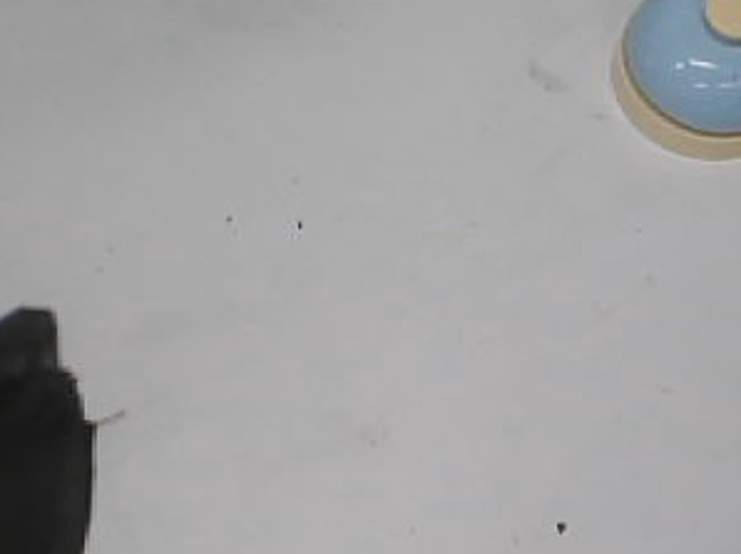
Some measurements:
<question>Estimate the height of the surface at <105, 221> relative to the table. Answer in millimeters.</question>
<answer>about 0 mm</answer>
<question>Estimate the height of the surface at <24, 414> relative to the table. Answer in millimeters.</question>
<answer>about 258 mm</answer>
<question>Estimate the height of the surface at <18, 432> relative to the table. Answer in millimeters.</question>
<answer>about 258 mm</answer>
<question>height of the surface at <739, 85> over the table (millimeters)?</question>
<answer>about 31 mm</answer>
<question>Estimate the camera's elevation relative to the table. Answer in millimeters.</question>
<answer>about 354 mm</answer>
